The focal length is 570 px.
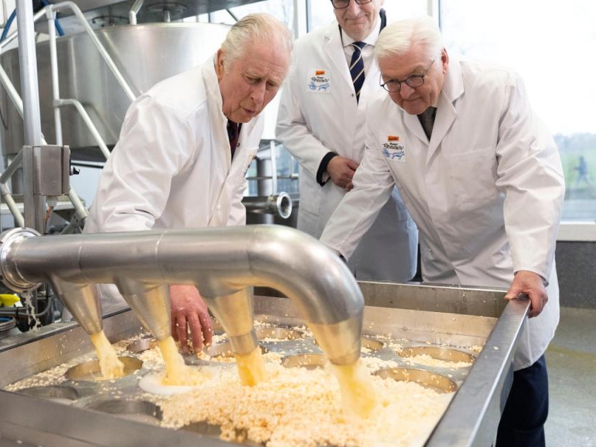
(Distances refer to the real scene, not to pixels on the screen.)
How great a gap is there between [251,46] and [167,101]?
0.24 metres

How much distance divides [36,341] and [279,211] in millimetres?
1829

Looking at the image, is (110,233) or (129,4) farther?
(129,4)

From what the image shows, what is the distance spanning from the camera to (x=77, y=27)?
11.0 ft

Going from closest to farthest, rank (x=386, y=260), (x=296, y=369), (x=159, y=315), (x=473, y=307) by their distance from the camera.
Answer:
(x=159, y=315) → (x=296, y=369) → (x=473, y=307) → (x=386, y=260)

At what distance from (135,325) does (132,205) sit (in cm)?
28

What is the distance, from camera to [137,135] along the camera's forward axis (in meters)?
1.32

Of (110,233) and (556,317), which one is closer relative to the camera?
(110,233)

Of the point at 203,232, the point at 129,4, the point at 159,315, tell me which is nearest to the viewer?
the point at 203,232

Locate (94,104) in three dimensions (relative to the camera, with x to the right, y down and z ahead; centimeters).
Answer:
(-99, -58, 279)

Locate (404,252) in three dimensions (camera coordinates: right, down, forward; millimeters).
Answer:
(439, 120, 2369)

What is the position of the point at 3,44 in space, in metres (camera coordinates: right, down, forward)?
(-1.44, -0.88, 2.81)

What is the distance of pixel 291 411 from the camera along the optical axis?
2.76ft

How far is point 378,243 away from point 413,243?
16 centimetres

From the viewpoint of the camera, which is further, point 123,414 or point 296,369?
point 296,369

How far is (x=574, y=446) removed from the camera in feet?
7.29

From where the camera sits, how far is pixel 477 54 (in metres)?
4.47

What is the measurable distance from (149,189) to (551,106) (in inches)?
151

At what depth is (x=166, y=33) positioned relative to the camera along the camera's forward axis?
2739mm

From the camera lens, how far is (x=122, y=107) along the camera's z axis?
2760 millimetres

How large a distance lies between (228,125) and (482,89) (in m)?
0.74

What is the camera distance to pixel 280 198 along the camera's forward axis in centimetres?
283

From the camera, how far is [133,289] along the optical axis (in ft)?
2.36
